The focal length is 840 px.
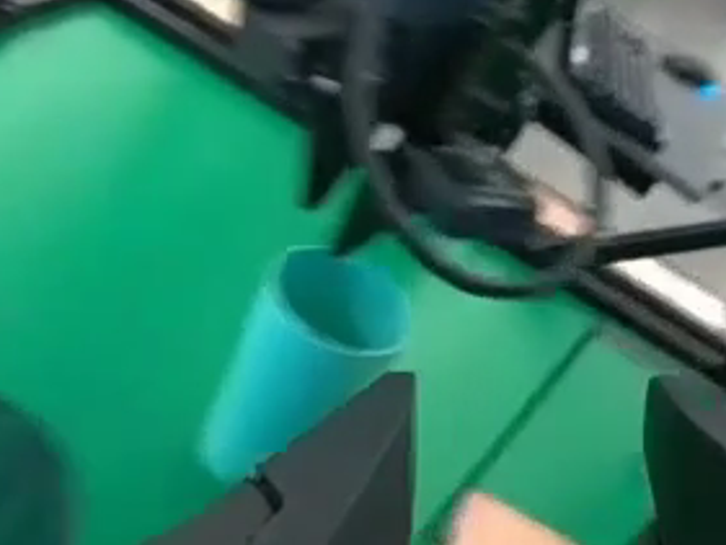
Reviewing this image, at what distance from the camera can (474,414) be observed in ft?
2.001

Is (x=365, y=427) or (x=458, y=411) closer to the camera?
(x=365, y=427)

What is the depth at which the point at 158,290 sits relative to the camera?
56.7cm

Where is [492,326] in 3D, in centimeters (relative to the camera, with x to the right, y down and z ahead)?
(11.2, 4.6, 70.5)

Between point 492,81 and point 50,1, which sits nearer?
point 492,81

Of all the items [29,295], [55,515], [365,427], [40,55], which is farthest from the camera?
[40,55]

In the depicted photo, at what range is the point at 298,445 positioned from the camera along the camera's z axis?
0.276 feet

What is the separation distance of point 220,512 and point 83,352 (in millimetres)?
457

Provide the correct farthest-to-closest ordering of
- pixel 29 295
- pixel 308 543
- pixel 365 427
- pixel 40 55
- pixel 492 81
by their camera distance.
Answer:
pixel 40 55
pixel 29 295
pixel 492 81
pixel 365 427
pixel 308 543

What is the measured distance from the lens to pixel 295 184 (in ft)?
2.424

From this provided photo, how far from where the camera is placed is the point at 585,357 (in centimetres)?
73.6

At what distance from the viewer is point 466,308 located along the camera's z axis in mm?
710

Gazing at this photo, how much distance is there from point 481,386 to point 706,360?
0.292 meters

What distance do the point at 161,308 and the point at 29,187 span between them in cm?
12.7

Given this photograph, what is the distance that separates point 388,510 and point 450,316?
0.609 meters

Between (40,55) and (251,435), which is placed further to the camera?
(40,55)

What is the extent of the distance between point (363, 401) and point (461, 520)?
0.386 metres

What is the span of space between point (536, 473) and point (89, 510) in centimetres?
30.6

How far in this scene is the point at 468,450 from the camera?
0.580m

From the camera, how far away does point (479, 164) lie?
341mm

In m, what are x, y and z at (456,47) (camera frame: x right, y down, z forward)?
(0.039, -0.093, 0.343)

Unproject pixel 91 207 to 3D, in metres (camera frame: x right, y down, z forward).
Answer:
(-0.184, -0.045, 0.601)

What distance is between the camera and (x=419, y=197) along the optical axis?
13.65 inches
